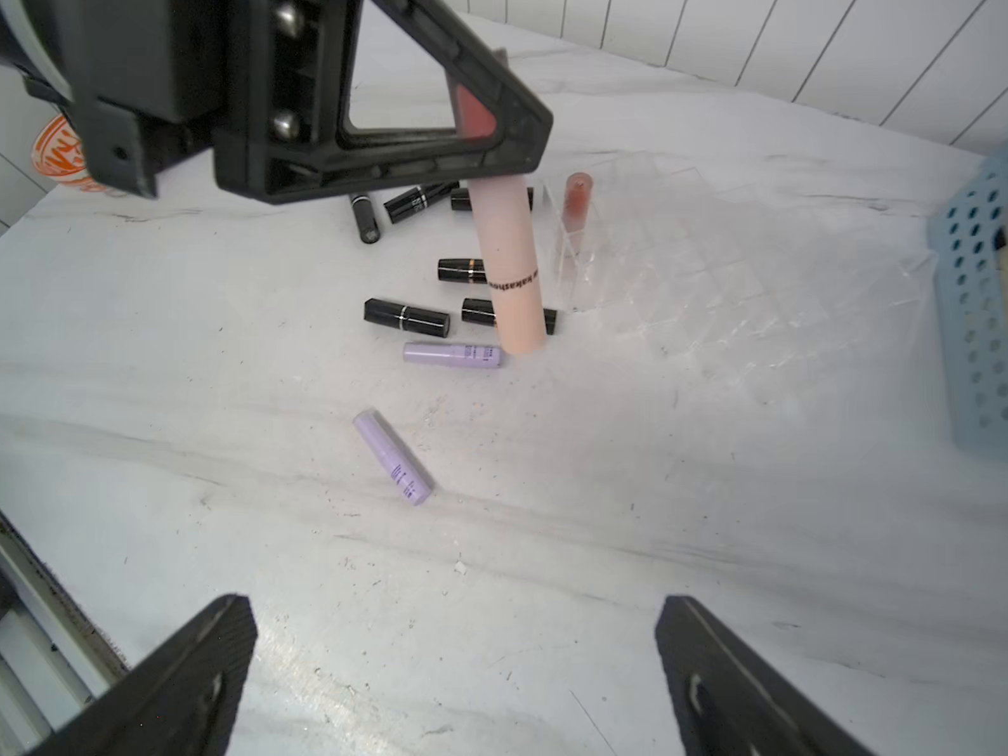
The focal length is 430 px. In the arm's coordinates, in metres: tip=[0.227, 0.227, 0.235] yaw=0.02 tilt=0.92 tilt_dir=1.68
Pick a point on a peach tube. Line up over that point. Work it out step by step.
Peach tube: pixel (511, 271)
Going straight down, the gripper lands at: (490, 605)
Offset right in the picture ≈ 0.018 m
Offset up in the picture ≈ 0.122 m
Picture right, in the arm's axes = (cos(yaw), sin(yaw)) = (cos(0.02), sin(0.02)) = (1.000, 0.020)
Picture up, in the arm's axes = (-sin(yaw), cos(yaw)) = (-0.020, 1.000)
Move = offset right · picture right + offset up · picture up = 0.018 · (1.000, 0.020) + 0.122 · (-0.020, 1.000) = (0.016, 0.122) m
New position = tip + move = (0.227, 0.227) + (0.016, 0.122) = (0.243, 0.349) m
Distance to move = √(0.016² + 0.122²) = 0.123 m
Lined up to begin with (within 0.02 m)? 0.123 ≥ 0.02, so no
